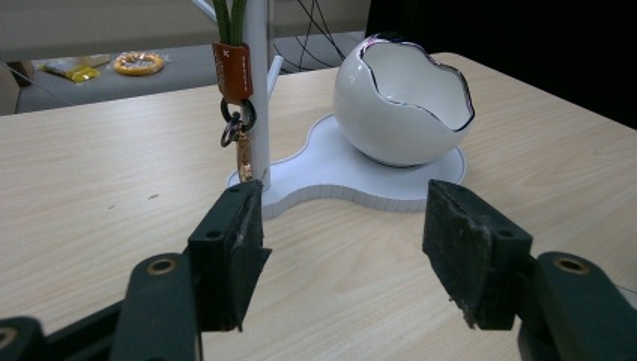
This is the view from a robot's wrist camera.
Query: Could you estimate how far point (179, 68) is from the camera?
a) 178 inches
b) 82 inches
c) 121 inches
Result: b)
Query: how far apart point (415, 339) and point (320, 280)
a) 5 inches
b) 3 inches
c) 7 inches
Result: b)
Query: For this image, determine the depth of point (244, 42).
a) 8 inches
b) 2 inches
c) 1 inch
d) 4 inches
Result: a)
